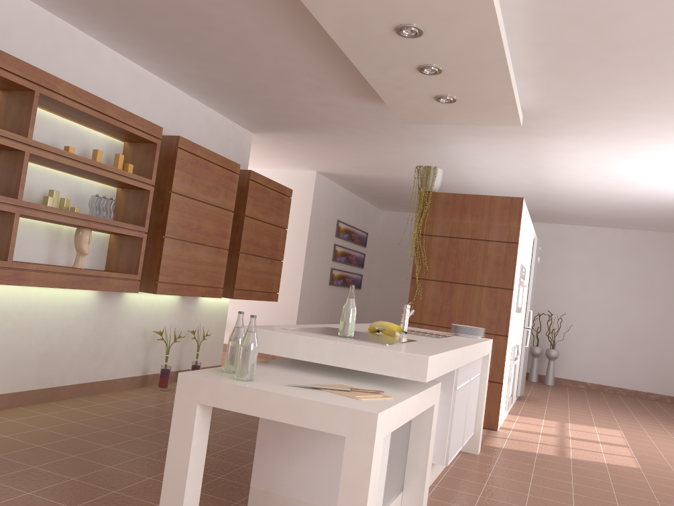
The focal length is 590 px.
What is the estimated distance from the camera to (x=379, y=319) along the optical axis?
10.3 meters

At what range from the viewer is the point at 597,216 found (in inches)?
329

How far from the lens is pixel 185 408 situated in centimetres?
206

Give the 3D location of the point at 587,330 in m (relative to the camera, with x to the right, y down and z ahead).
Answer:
(3.86, 1.19, 9.16)

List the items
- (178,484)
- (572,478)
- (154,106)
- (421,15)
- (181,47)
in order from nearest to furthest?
(178,484)
(421,15)
(572,478)
(181,47)
(154,106)

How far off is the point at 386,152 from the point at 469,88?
8.31 feet

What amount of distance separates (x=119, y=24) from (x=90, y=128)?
722 mm

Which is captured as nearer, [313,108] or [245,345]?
[245,345]

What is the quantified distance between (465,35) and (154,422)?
2.99m

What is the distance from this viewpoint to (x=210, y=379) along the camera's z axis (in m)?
2.04

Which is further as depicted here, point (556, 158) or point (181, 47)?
point (556, 158)

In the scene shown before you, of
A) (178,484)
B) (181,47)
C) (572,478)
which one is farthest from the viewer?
(181,47)

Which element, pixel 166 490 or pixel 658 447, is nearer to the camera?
pixel 166 490

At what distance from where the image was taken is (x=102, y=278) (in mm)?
3883

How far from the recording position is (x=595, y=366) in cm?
906

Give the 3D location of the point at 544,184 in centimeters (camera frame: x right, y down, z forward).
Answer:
(236, -78, 676)

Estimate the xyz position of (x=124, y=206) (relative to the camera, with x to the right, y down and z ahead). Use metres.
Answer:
(-1.54, -0.34, 4.30)

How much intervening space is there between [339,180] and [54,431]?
5468mm

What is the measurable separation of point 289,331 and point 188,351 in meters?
3.20

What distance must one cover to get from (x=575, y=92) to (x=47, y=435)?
384 cm

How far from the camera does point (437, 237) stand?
17.6 ft

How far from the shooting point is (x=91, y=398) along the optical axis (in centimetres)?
430

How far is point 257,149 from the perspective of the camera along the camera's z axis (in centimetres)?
689
